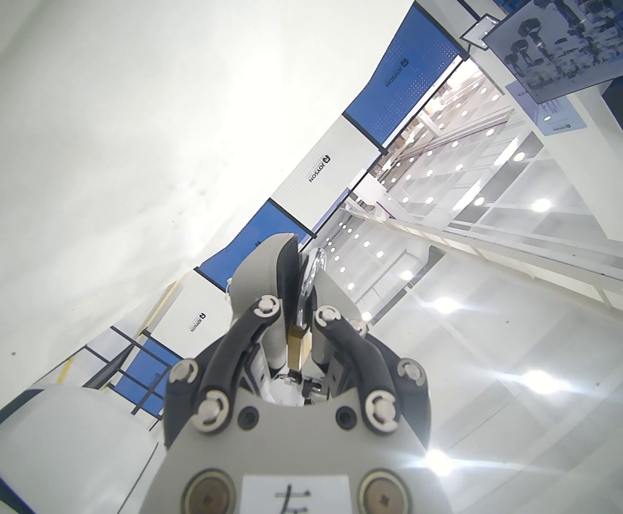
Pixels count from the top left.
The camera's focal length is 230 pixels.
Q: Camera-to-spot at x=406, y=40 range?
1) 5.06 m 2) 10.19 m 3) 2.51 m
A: 3)
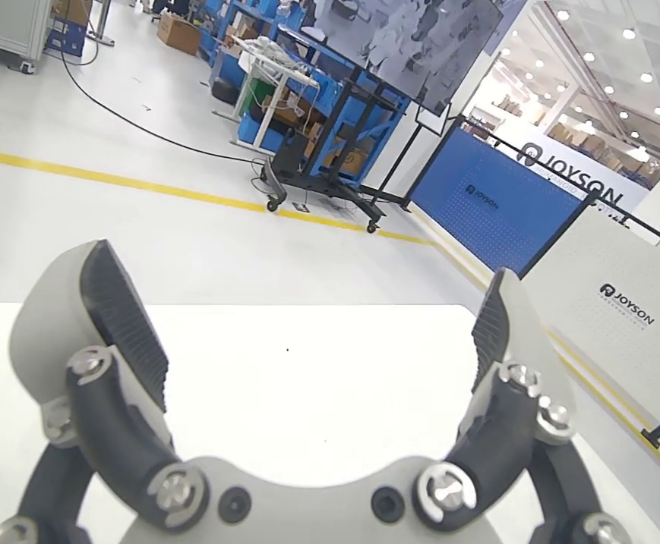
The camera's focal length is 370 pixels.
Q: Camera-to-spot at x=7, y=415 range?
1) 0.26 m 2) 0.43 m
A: 1)
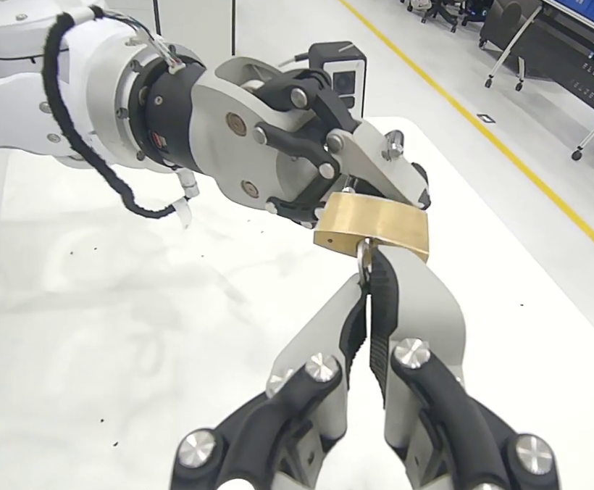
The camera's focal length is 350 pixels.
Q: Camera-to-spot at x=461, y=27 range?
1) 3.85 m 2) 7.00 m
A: 1)
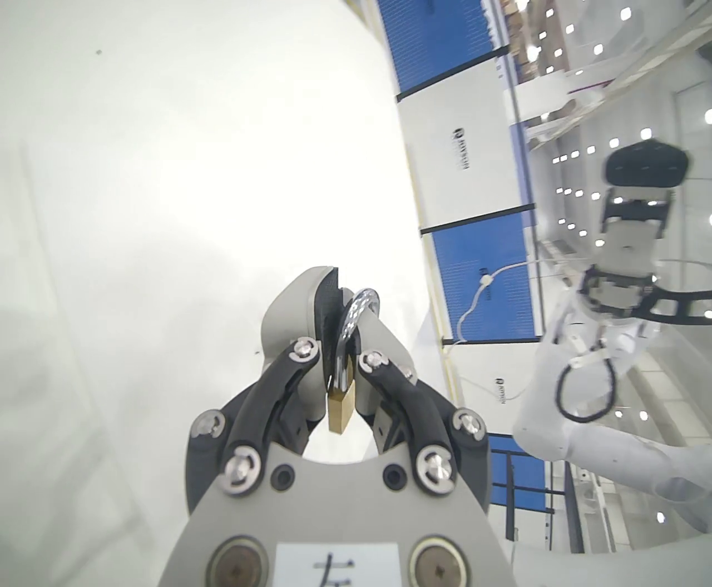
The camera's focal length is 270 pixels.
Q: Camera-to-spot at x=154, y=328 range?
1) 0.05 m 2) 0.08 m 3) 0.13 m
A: 3)
